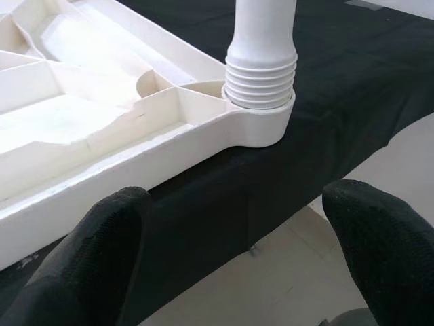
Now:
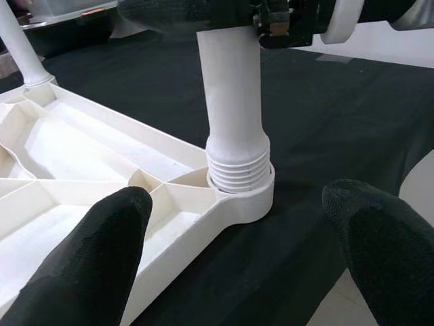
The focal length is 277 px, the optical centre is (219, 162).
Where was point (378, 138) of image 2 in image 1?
[390, 83]
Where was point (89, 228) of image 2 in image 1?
on the gripper
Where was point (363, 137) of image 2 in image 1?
[376, 80]
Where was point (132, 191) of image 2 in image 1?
on the gripper
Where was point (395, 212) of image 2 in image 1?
on the gripper
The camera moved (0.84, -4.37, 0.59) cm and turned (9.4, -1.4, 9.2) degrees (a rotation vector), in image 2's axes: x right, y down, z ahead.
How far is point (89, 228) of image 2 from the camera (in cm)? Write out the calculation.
In image 1: it moves with the camera, so can't triangulate
Estimated depth ≈ 6.9 cm
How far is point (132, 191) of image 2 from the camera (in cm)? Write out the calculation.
In image 1: it moves with the camera, so can't triangulate
Estimated depth ≈ 9.3 cm
